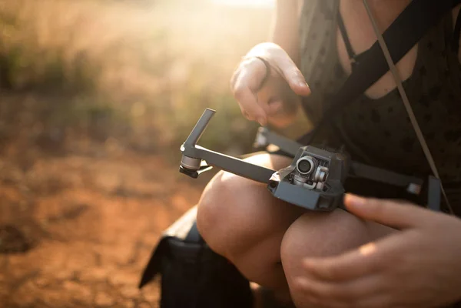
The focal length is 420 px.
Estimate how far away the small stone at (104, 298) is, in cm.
121.4
